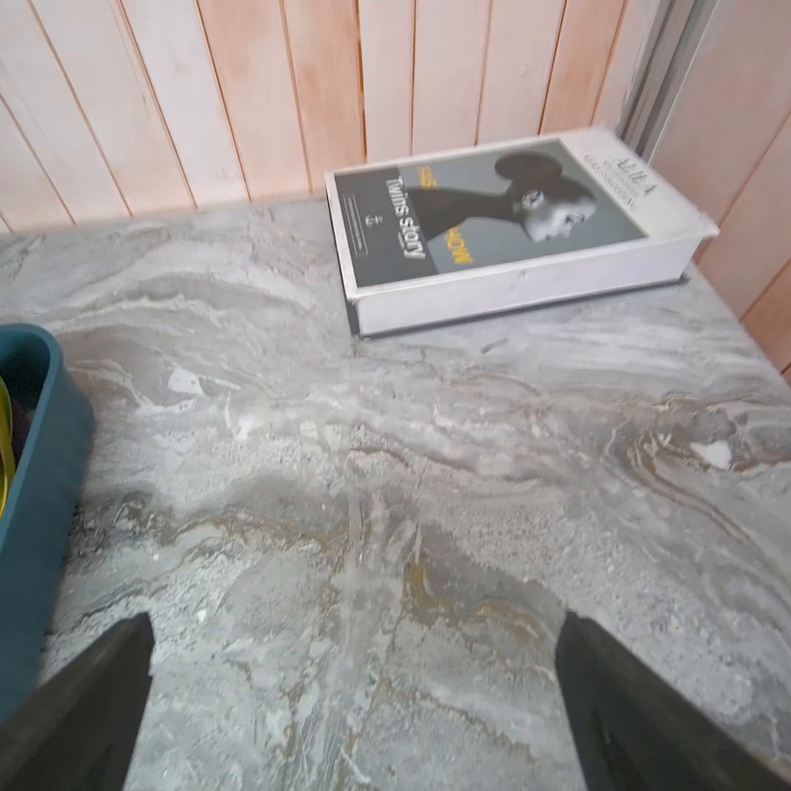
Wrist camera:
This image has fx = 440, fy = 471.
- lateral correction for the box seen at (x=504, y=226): Right: 0.113 meters.
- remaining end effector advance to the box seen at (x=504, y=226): 0.306 meters.
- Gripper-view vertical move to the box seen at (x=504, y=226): Up.
